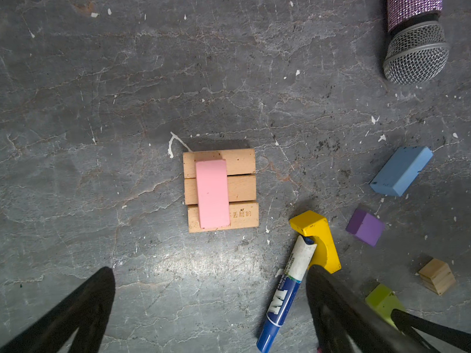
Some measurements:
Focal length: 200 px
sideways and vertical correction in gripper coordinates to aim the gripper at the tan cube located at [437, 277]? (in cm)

right by 28.9cm and down by 14.1cm

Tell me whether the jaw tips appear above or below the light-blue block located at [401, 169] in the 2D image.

below

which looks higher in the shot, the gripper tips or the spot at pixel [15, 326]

the gripper tips

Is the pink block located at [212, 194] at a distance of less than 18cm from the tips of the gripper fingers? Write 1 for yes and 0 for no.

1

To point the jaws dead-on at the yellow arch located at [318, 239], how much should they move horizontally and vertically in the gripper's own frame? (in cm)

right by 11.8cm and down by 7.3cm

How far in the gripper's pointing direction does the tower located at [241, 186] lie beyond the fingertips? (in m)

0.114m

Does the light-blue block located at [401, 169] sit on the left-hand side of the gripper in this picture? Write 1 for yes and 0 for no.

0

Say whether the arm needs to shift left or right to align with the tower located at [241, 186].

right

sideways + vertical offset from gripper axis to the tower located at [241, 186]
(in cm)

right by 3.4cm and down by 2.1cm

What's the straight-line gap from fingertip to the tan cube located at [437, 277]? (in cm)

33.7cm

